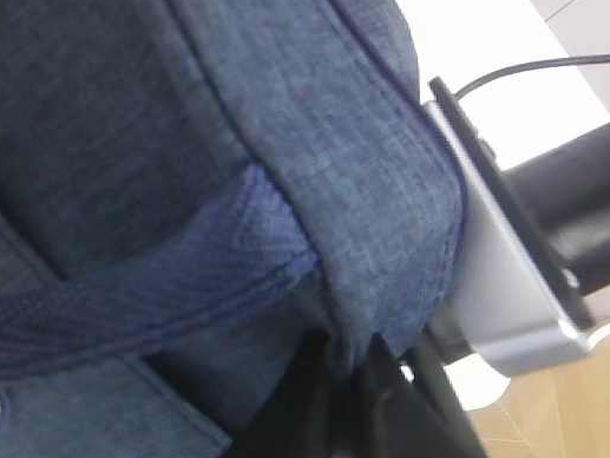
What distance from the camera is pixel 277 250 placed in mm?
96

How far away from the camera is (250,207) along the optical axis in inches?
3.75

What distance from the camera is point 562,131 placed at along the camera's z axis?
0.56 metres

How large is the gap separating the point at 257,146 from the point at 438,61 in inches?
17.06

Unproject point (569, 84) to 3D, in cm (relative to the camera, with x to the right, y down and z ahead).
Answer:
(27.3, -14.9, 59.0)

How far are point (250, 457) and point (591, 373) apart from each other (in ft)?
5.46

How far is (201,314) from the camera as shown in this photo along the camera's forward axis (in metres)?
0.10

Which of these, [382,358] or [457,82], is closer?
[382,358]

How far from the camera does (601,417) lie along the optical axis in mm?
1476

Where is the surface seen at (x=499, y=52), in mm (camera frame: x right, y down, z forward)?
(185, -168, 546)

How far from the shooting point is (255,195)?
0.10m

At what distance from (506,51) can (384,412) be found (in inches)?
21.24

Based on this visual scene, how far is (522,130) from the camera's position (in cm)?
52.2

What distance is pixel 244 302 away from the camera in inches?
3.80

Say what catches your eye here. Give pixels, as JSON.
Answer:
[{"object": "bag", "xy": [191, 100]}]

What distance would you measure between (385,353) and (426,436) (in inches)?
1.04
